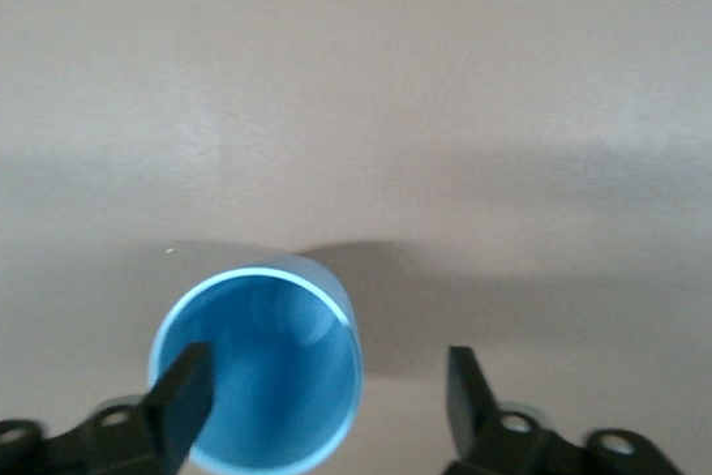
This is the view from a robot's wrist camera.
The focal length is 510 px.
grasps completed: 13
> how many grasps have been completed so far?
13 grasps have been completed so far.
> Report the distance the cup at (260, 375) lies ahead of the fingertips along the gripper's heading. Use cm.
9.0 centimetres
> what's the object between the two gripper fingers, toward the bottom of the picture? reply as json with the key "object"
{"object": "cup"}
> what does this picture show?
it's a close view of a blue cup on a smooth greyish surface, with black gripper fingers coming in at the bottom.
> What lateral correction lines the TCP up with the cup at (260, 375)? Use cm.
4.1 centimetres left
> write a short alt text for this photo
a blue cup on a plain pale surface between two black gripper fingers.
